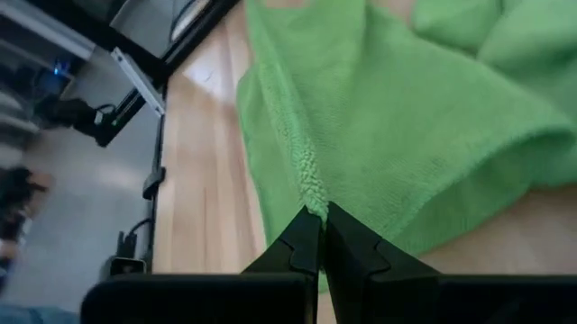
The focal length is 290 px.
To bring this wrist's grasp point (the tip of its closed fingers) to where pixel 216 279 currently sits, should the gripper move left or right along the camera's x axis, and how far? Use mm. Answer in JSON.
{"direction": "left", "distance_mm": 19}

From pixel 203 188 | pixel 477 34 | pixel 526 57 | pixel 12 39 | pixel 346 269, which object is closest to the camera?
pixel 346 269

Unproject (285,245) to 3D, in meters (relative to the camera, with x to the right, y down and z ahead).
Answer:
(-0.001, 0.020, 0.070)

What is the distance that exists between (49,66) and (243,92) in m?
6.718

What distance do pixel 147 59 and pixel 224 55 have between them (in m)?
0.205

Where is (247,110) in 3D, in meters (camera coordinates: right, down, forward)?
(-0.052, -0.067, 0.363)

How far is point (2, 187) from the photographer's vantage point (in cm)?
438.1

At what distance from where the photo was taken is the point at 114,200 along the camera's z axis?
2681 mm

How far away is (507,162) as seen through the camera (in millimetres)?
148

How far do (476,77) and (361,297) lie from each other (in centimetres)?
16.2

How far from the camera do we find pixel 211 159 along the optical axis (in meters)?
0.384

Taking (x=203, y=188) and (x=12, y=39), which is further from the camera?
(x=12, y=39)

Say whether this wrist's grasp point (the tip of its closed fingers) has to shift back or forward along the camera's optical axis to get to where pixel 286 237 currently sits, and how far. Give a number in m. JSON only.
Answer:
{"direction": "back", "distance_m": 0.034}

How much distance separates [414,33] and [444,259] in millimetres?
174

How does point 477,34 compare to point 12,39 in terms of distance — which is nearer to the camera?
point 477,34

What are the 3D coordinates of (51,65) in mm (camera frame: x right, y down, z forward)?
(-4337, -1810, 5264)

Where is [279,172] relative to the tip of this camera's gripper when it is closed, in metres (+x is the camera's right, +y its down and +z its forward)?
(-0.020, -0.011, 0.177)

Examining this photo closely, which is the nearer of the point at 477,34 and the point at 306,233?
the point at 306,233

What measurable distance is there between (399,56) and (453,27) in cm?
4.0

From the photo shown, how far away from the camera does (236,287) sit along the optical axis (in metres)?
0.035

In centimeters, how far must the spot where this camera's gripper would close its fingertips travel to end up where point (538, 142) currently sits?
11.5

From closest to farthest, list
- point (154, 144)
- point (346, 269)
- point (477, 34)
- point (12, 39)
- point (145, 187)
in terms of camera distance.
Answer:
point (346, 269), point (477, 34), point (145, 187), point (154, 144), point (12, 39)

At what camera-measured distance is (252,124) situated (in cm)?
34.6

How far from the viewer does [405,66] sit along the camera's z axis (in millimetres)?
218

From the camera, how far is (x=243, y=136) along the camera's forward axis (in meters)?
0.347

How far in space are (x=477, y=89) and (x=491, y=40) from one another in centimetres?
3.1

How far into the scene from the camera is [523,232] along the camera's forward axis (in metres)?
0.153
